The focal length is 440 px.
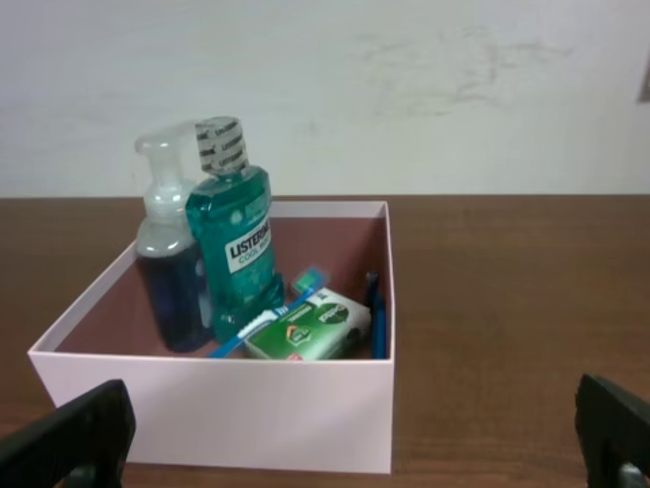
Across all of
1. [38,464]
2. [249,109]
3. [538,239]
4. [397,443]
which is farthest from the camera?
[249,109]

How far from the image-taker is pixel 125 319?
12.67 inches

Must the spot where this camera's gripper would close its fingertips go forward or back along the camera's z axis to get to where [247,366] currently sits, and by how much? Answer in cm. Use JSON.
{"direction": "forward", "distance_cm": 12.5}

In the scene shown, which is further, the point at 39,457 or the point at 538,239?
the point at 538,239

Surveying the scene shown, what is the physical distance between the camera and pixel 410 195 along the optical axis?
0.615m

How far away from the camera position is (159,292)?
1.093 feet

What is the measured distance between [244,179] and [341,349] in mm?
144

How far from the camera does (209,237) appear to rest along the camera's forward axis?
1.015 feet

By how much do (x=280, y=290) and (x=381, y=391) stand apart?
0.174 meters

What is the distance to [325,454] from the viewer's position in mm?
253

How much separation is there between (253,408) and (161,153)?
181mm

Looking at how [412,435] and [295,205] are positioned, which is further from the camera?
[295,205]

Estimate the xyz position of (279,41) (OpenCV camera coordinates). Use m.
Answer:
(-0.055, -0.249, 0.540)

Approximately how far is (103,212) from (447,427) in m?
0.537

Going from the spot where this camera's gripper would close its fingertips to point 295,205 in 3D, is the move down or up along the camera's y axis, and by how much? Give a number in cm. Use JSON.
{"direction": "up", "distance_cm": 6.9}

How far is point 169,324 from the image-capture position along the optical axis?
351mm

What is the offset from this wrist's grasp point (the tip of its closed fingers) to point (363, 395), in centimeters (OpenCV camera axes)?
(1.6, 4.2, 12.9)

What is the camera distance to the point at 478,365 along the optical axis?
33.2 centimetres

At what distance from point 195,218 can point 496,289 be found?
0.282 metres

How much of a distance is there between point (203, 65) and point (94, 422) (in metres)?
0.556

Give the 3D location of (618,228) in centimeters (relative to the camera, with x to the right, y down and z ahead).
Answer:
(34.9, -1.9, 50.5)

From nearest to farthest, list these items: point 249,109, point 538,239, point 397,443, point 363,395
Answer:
point 363,395 → point 397,443 → point 538,239 → point 249,109

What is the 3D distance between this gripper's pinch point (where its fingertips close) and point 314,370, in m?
0.126

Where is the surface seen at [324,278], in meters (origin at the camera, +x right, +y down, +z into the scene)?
(0.000, 0.032, 0.409)

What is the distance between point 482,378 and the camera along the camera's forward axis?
12.57 inches

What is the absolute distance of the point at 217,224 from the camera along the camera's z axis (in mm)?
305

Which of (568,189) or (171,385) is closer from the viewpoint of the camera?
(171,385)
